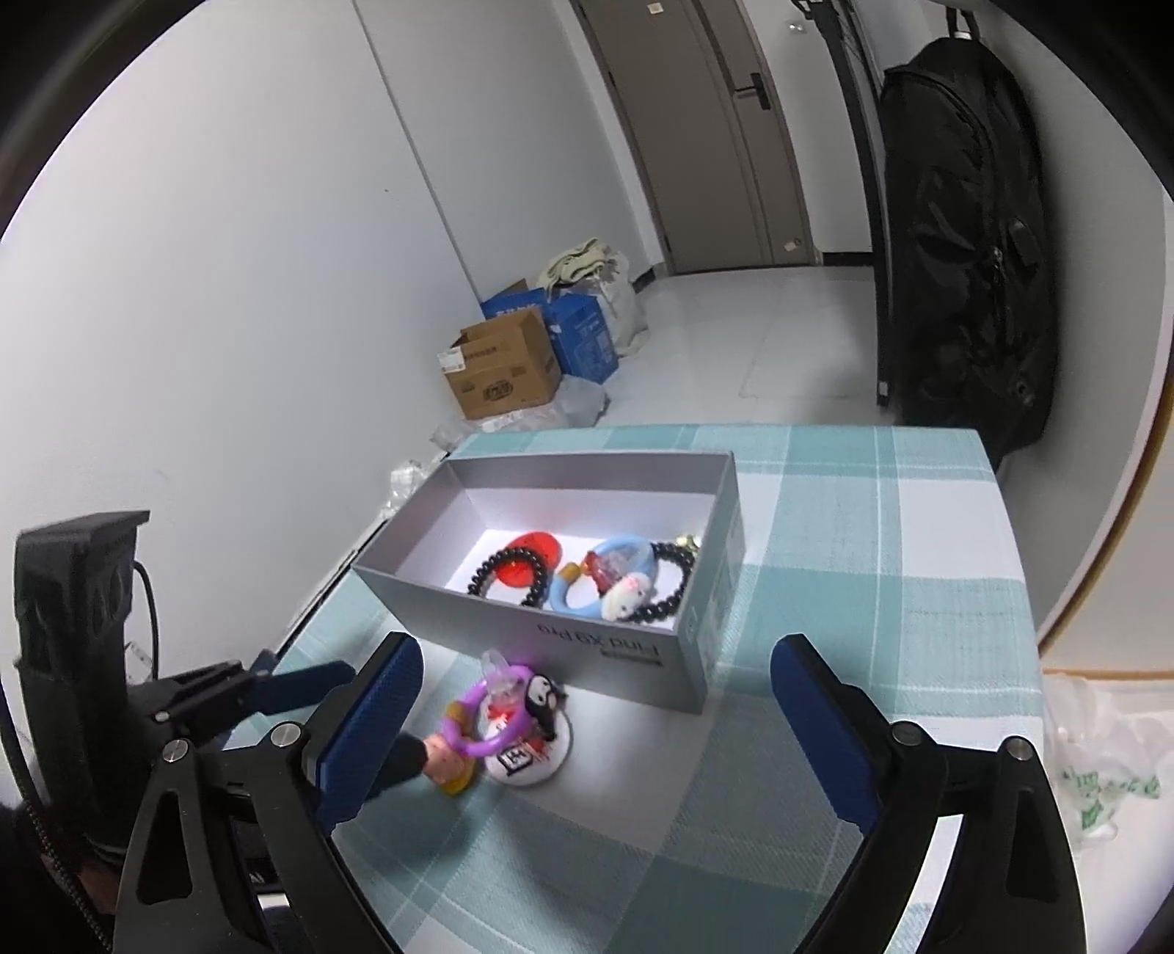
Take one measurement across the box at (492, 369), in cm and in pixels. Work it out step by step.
Physical size ~ 28.8 cm
Edge pixels: (449, 385), (552, 349)
Size in pixels = sqrt((552 - 449)**2 + (385 - 349)**2) = 109 px
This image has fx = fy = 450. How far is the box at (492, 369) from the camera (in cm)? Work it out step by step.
Distance = focal length * physical size / size in pixels = 450 * 28.8 / 109 = 118.9 cm
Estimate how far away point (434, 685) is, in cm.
21.9
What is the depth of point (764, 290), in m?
1.73
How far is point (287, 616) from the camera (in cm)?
85.6
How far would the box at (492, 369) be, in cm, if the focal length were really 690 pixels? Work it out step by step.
Distance = focal length * physical size / size in pixels = 690 * 28.8 / 109 = 182.3 cm
